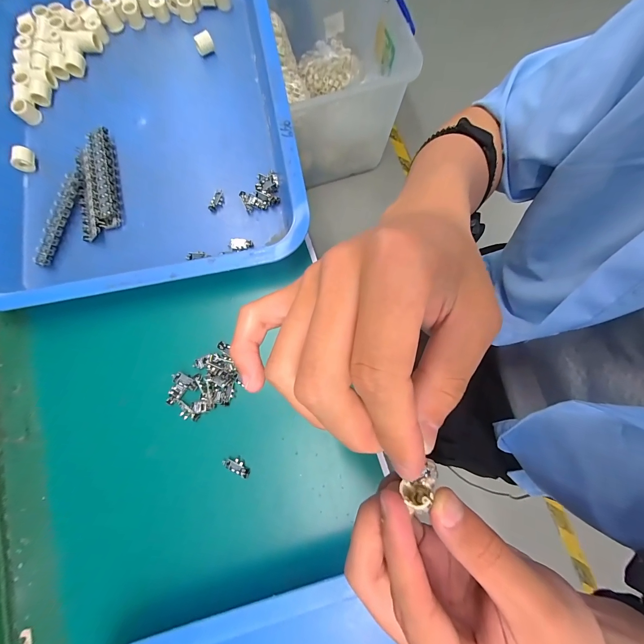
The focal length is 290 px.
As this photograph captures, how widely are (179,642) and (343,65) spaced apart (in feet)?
4.720

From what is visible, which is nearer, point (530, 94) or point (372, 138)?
point (530, 94)

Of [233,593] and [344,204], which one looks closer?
[233,593]

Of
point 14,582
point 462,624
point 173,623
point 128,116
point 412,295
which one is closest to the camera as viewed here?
point 412,295

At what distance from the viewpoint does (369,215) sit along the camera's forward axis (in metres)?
1.117

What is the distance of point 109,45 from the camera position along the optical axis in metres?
0.380

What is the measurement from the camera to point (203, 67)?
37.0 centimetres

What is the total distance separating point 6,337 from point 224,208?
26.6 cm

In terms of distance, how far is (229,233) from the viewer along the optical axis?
0.320 metres

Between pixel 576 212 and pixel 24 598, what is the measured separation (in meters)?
0.575

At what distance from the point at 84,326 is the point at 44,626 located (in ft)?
0.879

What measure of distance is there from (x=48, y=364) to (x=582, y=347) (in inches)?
20.65

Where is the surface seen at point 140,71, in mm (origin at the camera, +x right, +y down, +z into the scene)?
(-228, -314, 364)

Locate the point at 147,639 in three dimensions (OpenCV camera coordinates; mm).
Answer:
(-131, 239, 219)

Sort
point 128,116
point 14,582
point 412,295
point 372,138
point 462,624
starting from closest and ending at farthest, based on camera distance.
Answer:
point 412,295, point 462,624, point 14,582, point 128,116, point 372,138

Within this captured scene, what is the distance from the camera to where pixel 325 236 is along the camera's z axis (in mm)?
1098

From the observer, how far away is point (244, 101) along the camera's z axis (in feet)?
1.193

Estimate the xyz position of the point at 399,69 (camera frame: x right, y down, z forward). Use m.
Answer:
(0.241, -0.788, 0.906)

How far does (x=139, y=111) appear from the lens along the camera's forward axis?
348mm

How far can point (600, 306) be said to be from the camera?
212 millimetres

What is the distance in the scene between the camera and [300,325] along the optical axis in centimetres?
12.1

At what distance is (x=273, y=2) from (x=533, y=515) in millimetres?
1646

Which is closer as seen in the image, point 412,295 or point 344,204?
point 412,295
